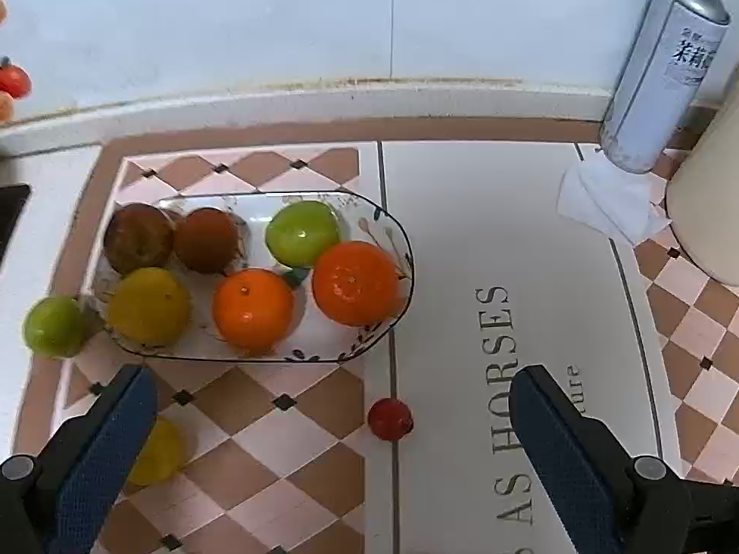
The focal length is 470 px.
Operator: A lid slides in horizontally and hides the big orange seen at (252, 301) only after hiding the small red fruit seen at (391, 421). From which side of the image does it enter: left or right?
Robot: Right.
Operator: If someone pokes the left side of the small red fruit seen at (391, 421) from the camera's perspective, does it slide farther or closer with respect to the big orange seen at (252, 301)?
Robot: Farther.
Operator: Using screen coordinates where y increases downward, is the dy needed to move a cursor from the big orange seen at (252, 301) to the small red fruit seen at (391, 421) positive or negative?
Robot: Positive.
